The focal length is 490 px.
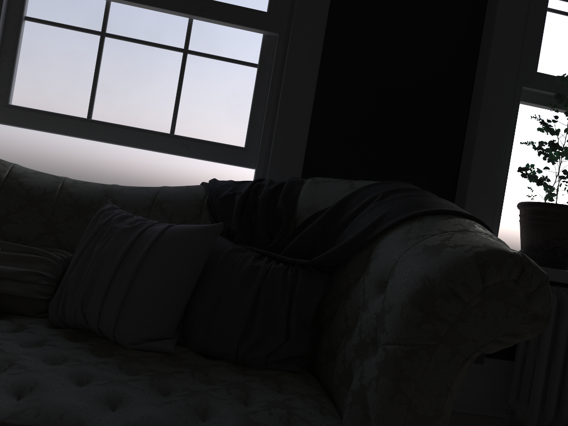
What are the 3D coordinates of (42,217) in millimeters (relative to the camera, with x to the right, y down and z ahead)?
(-941, -22, 1916)

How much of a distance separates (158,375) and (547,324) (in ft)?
3.23

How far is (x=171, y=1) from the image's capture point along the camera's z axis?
2.53 meters

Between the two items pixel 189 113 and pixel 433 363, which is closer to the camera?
pixel 433 363

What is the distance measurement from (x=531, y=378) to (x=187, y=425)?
2190 mm

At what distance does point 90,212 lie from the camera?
6.44ft

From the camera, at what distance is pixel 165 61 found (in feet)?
8.55

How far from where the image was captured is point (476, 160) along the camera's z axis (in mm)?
2726

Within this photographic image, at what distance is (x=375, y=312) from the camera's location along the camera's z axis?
1.31 metres

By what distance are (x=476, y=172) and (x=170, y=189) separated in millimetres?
1683

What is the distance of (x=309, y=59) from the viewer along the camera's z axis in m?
2.59

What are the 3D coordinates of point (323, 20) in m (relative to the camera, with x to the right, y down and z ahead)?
(0.21, -1.07, 2.60)

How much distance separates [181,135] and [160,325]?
1.33 meters

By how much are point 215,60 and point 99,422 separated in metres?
2.04

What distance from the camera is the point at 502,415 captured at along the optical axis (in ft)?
9.46

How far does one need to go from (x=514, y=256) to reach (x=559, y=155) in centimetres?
192

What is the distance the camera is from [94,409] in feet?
3.61

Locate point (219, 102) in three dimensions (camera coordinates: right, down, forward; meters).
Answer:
(-0.34, -0.65, 2.65)

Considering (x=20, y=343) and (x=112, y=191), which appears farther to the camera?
(x=112, y=191)

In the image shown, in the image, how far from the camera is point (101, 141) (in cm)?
255

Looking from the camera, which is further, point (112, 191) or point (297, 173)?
point (297, 173)

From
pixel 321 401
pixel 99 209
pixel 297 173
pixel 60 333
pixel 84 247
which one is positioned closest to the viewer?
pixel 321 401

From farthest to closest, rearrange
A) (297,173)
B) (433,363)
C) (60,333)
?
(297,173), (60,333), (433,363)
